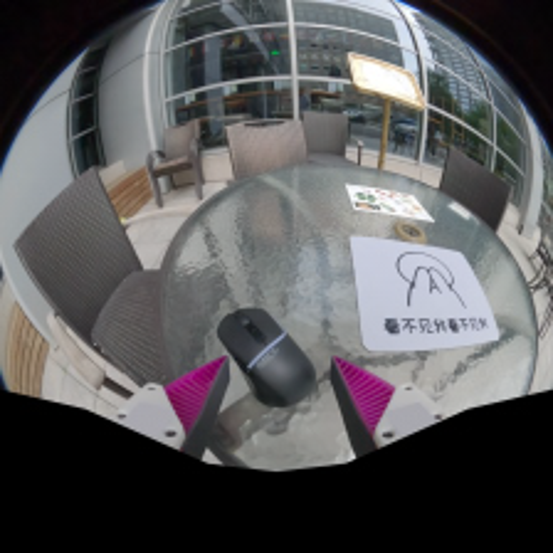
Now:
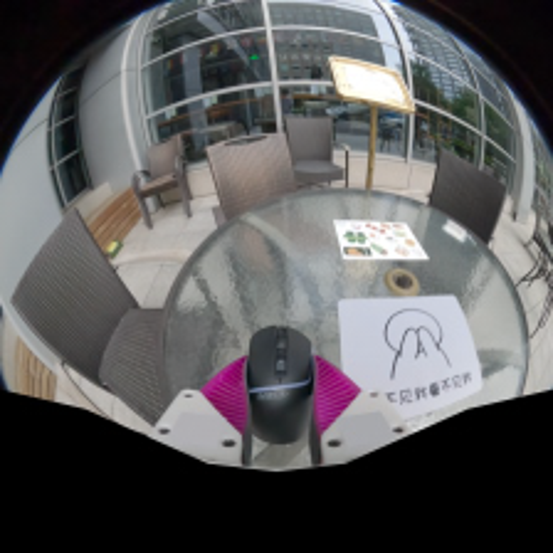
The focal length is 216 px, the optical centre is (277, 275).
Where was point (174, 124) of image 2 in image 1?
[191, 110]
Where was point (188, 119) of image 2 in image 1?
[206, 107]
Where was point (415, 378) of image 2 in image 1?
[432, 311]
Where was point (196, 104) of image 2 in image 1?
[215, 92]
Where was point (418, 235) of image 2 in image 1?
[425, 206]
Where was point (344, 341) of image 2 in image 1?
[357, 267]
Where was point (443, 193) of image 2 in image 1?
[450, 188]
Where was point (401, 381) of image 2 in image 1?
[418, 310]
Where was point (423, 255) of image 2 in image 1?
[428, 218]
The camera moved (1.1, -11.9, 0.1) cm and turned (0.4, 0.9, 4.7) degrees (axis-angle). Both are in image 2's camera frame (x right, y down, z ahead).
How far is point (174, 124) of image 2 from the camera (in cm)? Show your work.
Match in image 1: (191, 110)
Lens distortion: too large to triangulate
Depth ≈ 221.4 cm
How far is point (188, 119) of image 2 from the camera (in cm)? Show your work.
Match in image 1: (206, 107)
Lens distortion: too large to triangulate
Depth ≈ 219.0 cm
